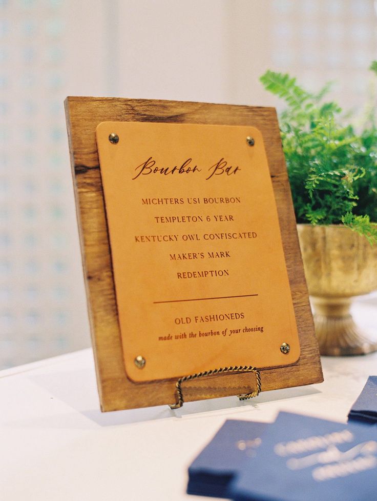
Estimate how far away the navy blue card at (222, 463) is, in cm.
37.4
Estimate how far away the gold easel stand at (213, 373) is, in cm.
55.3
